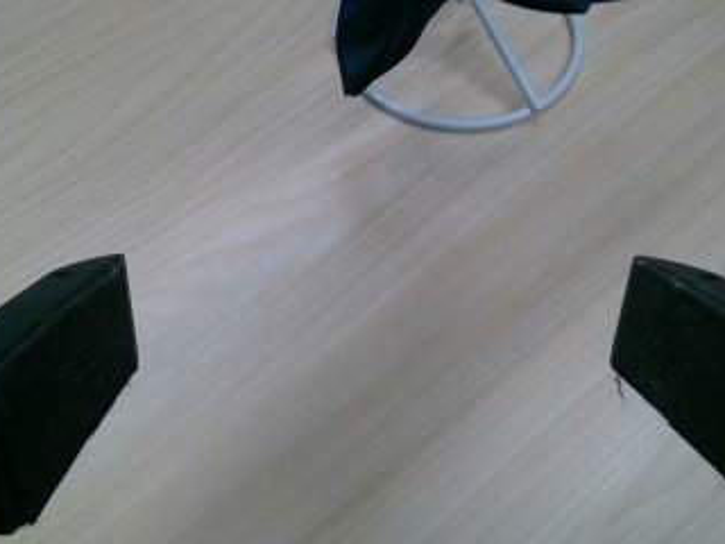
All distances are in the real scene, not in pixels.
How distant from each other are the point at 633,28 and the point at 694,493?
0.24 m

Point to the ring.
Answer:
(476, 114)

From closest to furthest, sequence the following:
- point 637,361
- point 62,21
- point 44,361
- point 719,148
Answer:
1. point 44,361
2. point 637,361
3. point 719,148
4. point 62,21

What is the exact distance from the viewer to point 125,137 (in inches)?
9.90

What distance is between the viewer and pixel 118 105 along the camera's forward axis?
25.9 centimetres

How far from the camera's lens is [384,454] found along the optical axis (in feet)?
0.65

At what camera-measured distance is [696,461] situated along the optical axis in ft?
0.66

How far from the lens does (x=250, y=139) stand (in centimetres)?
25.2

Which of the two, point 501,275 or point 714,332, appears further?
point 501,275

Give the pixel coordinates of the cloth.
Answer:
(381, 39)

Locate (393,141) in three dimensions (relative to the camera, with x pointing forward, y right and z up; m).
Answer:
(0.253, 0.015, 0.067)

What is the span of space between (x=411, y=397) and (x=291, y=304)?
6.6cm

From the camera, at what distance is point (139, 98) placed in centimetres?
26.1

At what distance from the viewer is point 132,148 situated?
24.9 centimetres

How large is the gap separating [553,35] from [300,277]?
7.88 inches

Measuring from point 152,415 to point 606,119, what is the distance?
0.862ft

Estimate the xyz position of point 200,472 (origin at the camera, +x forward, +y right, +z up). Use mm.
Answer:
(194, -65, -80)

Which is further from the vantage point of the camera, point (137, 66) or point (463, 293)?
point (137, 66)

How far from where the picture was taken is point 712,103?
26.6 centimetres
